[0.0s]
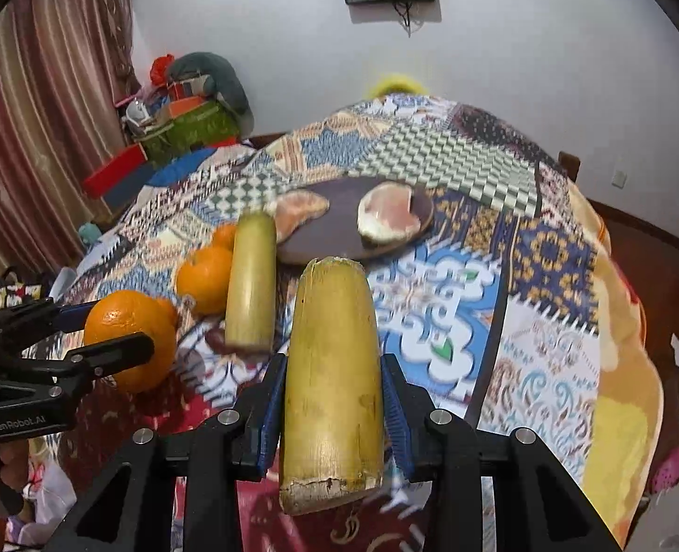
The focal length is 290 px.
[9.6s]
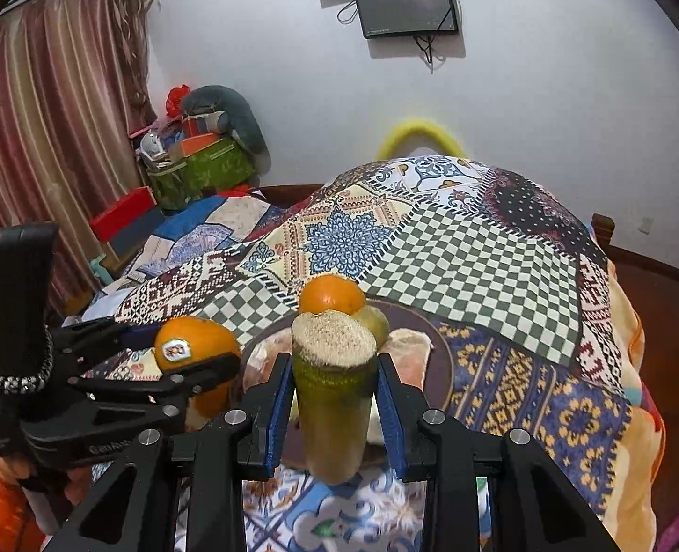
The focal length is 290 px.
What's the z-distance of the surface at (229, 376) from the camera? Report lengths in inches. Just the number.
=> 6.4
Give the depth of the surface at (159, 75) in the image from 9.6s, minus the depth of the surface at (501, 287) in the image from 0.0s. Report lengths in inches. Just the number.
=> 47.3
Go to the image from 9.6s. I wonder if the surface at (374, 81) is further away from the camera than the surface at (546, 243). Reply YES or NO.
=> YES
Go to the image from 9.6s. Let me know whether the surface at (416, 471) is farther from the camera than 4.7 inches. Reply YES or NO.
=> NO
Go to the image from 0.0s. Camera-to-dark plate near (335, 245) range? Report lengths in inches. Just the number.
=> 10.6
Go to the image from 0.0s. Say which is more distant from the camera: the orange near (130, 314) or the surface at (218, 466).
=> orange near (130, 314)
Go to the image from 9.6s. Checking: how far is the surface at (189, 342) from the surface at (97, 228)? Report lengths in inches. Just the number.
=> 40.8
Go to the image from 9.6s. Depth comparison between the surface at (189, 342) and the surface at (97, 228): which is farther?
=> surface at (97, 228)
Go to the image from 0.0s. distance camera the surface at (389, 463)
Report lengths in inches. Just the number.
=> 5.0
